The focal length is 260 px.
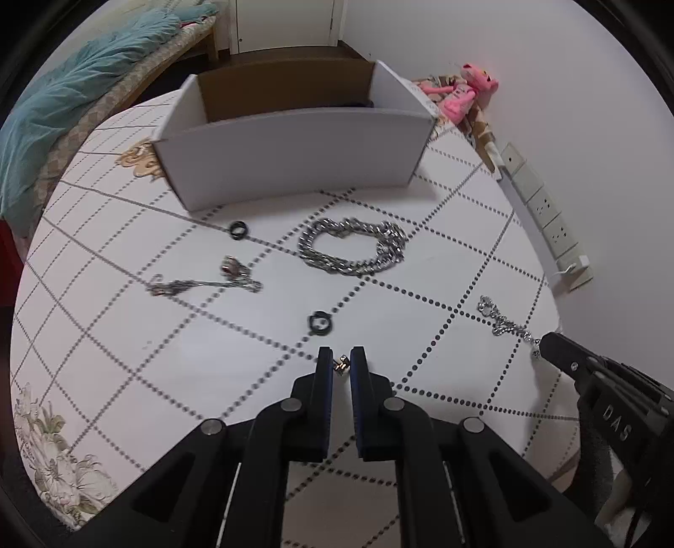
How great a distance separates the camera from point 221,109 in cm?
19.1

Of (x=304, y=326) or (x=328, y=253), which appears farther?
(x=328, y=253)

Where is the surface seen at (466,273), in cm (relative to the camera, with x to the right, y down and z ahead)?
(9.3, -1.0, 17.3)

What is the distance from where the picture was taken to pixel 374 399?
0.267 feet

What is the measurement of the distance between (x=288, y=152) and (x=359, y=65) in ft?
0.466

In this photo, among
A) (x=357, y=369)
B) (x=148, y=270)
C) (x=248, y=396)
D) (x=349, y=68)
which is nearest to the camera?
(x=357, y=369)

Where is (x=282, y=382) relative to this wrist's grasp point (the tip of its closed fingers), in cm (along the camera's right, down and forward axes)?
(-3.1, 1.7, 0.0)

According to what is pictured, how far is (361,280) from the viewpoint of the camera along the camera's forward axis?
6.33 inches

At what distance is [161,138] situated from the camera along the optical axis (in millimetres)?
105

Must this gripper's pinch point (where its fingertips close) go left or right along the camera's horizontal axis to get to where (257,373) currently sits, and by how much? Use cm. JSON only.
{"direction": "left", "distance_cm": 4.5}

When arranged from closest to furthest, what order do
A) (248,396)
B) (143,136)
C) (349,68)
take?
1. (248,396)
2. (349,68)
3. (143,136)

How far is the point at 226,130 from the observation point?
0.116 meters

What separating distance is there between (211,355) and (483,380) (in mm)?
169

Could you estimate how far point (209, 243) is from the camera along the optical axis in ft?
0.523

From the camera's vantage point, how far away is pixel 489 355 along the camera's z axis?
14.9cm

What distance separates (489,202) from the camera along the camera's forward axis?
0.689 ft

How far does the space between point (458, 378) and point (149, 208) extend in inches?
10.47

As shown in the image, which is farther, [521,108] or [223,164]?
[521,108]

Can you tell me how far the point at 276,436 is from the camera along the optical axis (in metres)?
0.062

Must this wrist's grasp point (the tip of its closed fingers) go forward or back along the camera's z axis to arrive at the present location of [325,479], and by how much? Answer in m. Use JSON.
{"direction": "back", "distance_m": 0.019}

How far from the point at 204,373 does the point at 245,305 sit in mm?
47

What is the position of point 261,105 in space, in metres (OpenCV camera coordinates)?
(-0.077, -0.179, 0.201)

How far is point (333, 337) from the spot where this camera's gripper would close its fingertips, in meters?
0.016

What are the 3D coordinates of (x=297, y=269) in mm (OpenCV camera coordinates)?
(-26, -11, 159)

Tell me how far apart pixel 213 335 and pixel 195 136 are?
117 millimetres

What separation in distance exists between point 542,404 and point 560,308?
569 mm

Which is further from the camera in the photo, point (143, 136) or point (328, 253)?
point (143, 136)
